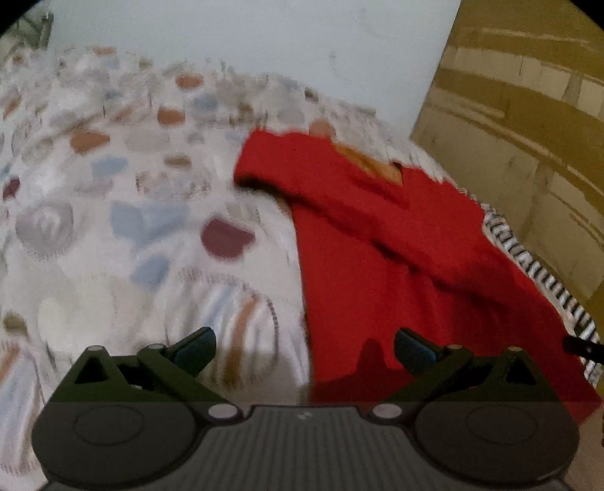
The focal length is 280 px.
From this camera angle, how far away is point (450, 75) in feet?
3.716

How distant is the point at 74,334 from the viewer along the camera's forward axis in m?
0.132

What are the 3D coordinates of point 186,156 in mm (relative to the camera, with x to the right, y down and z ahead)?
(-158, -140, 329)

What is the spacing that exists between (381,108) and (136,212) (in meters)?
1.546

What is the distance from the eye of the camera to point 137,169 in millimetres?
270

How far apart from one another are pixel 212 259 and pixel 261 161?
17.5cm

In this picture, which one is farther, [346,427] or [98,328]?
[98,328]

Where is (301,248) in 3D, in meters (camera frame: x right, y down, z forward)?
(-0.004, -0.012, 0.237)

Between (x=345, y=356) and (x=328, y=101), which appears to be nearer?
(x=345, y=356)

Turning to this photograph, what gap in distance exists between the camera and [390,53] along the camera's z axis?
1.166 m

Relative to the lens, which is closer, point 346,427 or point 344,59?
point 346,427

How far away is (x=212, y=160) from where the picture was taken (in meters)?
0.348

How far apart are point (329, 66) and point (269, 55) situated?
0.317 metres

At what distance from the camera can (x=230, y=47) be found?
3.416ft

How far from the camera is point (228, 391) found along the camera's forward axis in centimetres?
14.2

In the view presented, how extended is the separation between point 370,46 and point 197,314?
158.3cm

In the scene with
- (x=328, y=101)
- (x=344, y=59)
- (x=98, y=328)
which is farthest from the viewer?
(x=344, y=59)

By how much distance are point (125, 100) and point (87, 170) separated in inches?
7.61

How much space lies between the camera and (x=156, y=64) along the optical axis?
1.462 feet

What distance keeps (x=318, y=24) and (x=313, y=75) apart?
29.7 cm

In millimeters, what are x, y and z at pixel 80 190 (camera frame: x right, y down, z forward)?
(-238, -77, 220)

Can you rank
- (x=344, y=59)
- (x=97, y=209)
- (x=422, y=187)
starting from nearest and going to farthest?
(x=97, y=209) → (x=422, y=187) → (x=344, y=59)

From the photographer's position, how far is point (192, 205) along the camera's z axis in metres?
0.244
